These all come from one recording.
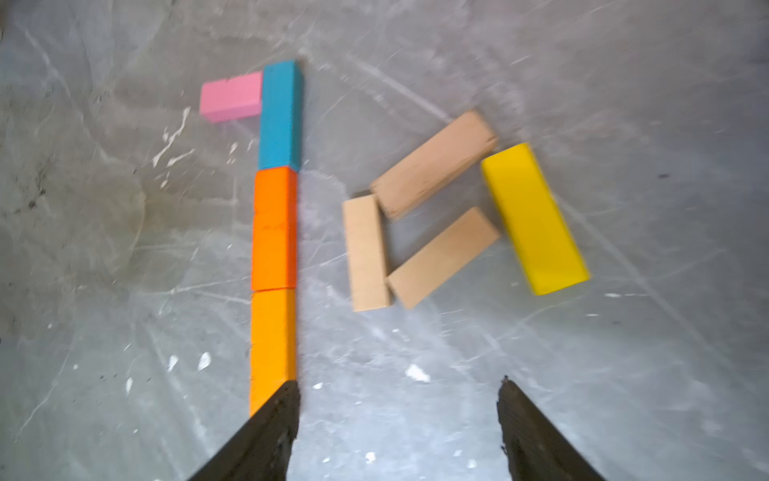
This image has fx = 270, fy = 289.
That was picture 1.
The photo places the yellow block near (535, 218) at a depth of seventeen centimetres.
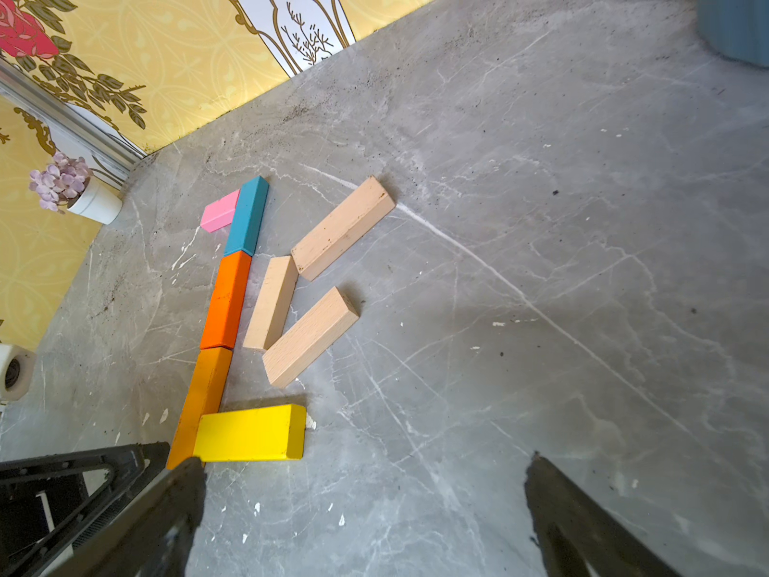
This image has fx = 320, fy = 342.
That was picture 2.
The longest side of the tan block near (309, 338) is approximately eight centimetres.
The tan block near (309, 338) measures three centimetres across.
